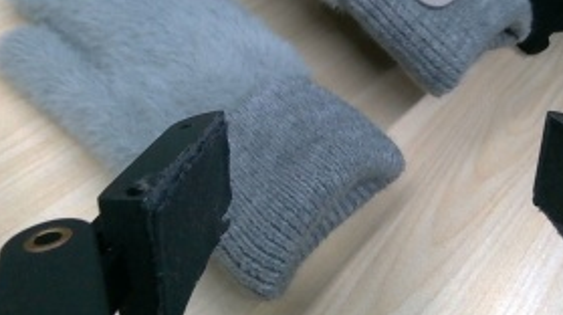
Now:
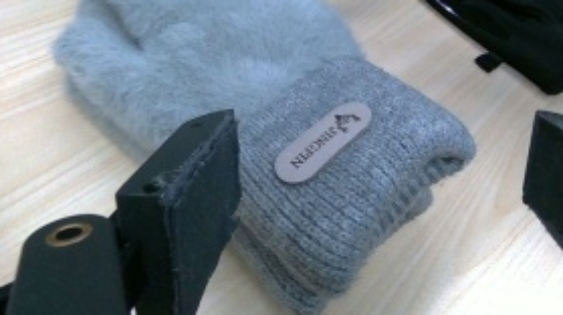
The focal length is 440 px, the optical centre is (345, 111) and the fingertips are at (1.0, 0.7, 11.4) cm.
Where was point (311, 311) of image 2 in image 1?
[271, 290]
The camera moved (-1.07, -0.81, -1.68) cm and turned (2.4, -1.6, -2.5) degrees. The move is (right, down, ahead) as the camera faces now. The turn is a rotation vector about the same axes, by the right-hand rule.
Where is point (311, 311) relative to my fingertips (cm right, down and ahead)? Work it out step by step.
Match in image 1: (271, 290)
Lens distortion: small
Corrected for the turn = (271, 290) rotated by (-2.4, 1.6, 2.5) degrees = (274, 308)
Shift in x = 274 - 311 = -37 px
Pixels from centre = 274 - 345 = -71 px
Depth = (focal length * move right - pixels from centre * move ahead) / shift = (440 * (-1.07) - (-71) * (-1.68)) / (-37) = (-470.8 - 119.28) / (-37) = -590.08 / (-37) = 15.9 cm
Right of the camera = (x - centre x) * depth / focal length = (311 - 345) * 15.9 / 440 = -1.2 cm
Down from the camera = (y - centre y) * depth / focal length = (311 - 111) * 15.9 / 440 = 7.2 cm
From the fingertips = (right, down, depth) - fingertips = (-1.2, 7.2, 15.9) - (1.0, 0.7, 11.4) = (-2.2, 6.5, 4.5) cm
Between the fingers? no
